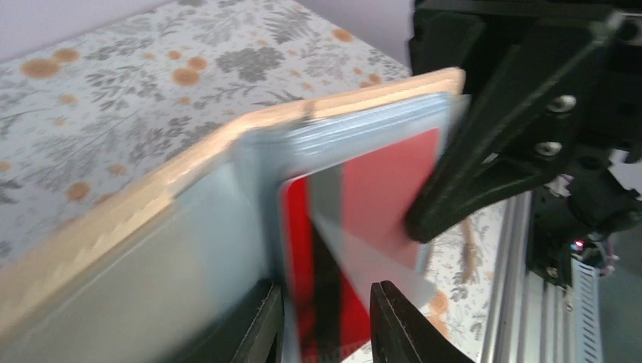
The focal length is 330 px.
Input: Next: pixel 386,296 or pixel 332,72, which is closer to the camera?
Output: Pixel 386,296
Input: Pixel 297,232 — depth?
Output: Approx. 0.080 metres
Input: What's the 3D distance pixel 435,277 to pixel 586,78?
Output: Approx. 0.372 metres
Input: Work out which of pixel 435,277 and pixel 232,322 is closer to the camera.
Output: Pixel 232,322
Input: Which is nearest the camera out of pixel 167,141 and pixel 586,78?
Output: Pixel 586,78
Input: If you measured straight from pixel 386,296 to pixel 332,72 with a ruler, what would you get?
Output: Approx. 0.595 metres
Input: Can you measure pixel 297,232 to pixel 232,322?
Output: Approx. 0.024 metres
